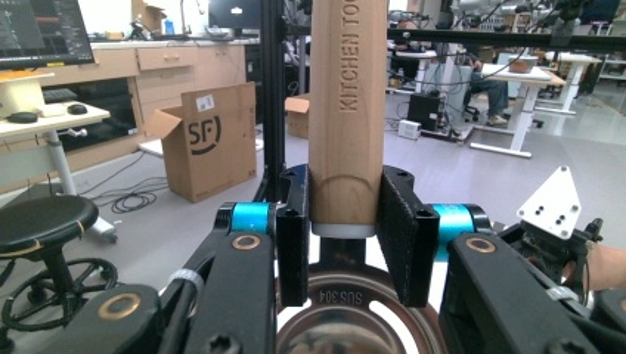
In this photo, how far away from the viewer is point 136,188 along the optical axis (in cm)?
206.0

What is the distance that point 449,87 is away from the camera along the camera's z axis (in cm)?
320.5

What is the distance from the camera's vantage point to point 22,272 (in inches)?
51.80

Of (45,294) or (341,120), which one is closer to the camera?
(341,120)

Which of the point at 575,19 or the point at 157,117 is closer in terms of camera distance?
the point at 575,19

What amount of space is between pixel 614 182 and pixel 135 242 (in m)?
3.322

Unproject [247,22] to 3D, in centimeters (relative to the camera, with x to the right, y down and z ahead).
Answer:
(-67.7, -158.5, 327.6)

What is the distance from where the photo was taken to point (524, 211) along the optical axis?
36.4cm

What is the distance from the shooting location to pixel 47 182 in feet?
6.240

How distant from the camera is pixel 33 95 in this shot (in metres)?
1.311

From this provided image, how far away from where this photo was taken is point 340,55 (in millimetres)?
85

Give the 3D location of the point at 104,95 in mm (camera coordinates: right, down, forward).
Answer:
(-1529, -600, 2324)

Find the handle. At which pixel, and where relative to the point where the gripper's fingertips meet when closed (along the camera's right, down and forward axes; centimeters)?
(347, 111), offset (0.0, -2.5, -2.9)

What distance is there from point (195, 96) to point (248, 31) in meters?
2.026

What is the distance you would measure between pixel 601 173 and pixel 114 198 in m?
3.618

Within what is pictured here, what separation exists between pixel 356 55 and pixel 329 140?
24mm

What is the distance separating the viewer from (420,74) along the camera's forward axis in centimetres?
347.3

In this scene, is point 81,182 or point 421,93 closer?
point 81,182
